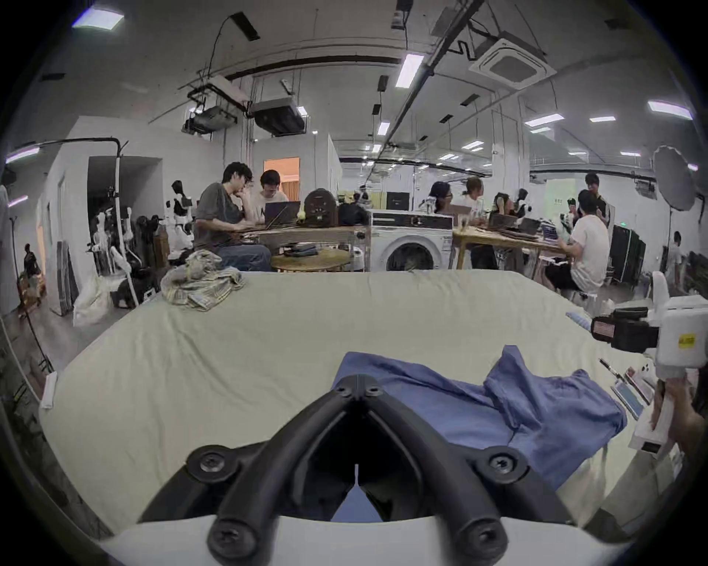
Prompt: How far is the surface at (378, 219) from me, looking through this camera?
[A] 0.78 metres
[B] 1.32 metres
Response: [B] 1.32 metres

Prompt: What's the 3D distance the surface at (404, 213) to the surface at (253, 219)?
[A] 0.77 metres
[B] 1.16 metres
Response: [B] 1.16 metres

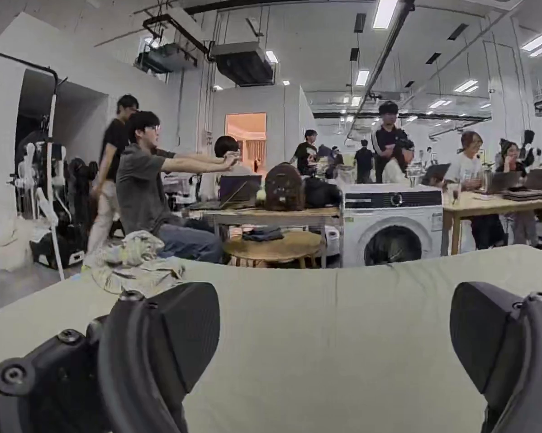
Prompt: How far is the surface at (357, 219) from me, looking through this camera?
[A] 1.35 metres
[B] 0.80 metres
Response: [A] 1.35 metres

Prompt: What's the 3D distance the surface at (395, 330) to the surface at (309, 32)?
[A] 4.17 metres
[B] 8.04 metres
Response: [B] 8.04 metres

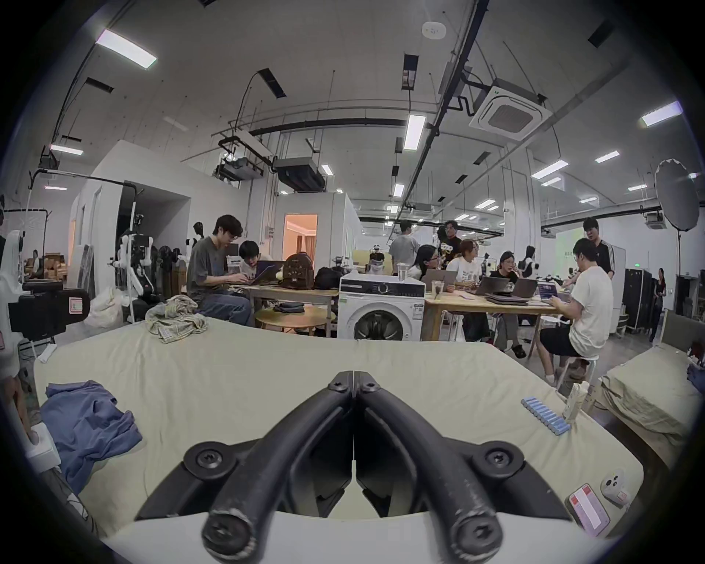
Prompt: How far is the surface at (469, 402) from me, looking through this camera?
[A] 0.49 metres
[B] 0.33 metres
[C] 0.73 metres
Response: [A] 0.49 metres

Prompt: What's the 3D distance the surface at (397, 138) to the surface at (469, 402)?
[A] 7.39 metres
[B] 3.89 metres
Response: [A] 7.39 metres

